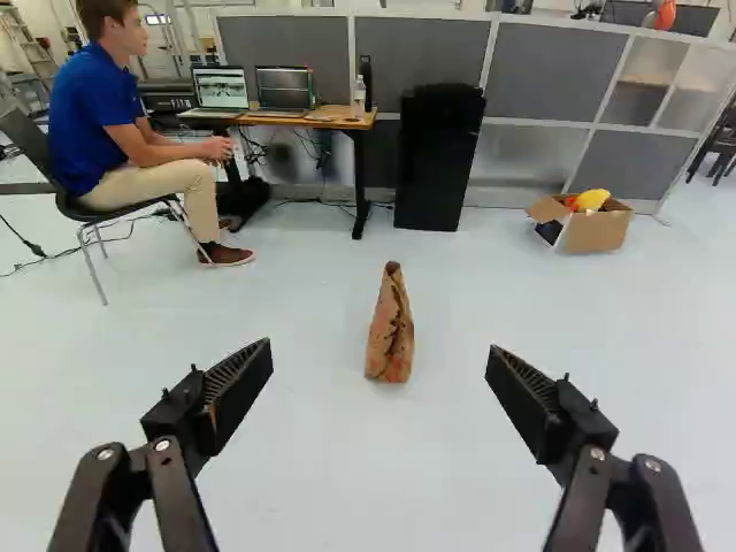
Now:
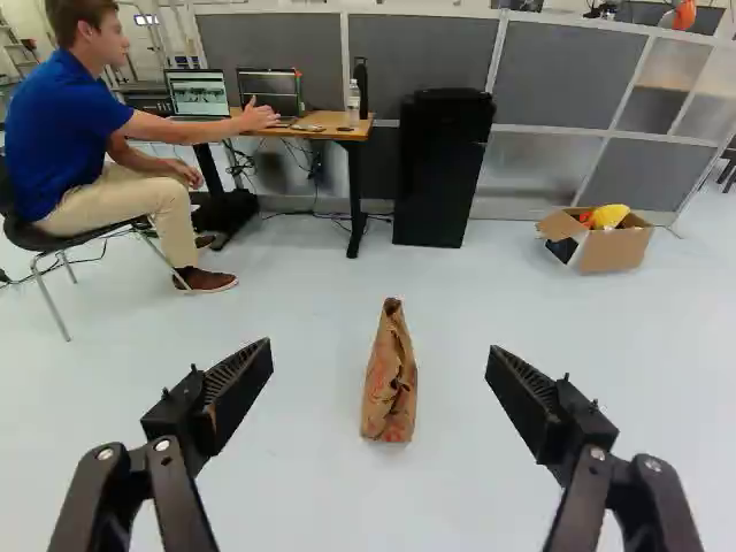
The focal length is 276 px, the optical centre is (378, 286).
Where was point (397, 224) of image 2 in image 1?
[398, 211]
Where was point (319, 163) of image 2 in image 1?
[327, 153]
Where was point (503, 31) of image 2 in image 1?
[494, 32]
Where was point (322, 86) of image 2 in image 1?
[331, 82]
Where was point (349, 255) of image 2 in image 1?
[354, 237]
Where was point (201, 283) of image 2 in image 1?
[222, 257]
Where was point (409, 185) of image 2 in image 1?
[409, 172]
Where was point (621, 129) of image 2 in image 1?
[606, 121]
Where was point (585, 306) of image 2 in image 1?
[568, 281]
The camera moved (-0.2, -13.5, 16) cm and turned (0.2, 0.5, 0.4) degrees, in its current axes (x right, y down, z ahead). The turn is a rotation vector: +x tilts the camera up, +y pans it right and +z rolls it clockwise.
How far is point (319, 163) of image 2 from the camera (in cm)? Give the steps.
In image 1: (327, 153)
Lens distortion: small
Without the rotation = (327, 153) rotated by (-0.2, -0.5, -0.4) degrees = (324, 154)
Parallax in y = 154 - 163 = -9 px, too small to triangulate
Estimated depth: about 189.8 cm
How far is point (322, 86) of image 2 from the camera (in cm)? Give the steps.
In image 1: (331, 82)
Lens distortion: small
Without the rotation = (331, 82) rotated by (-0.2, -0.5, -0.4) degrees = (327, 84)
Parallax in x = 327 - 322 = 5 px, too small to triangulate
Estimated depth: about 155.3 cm
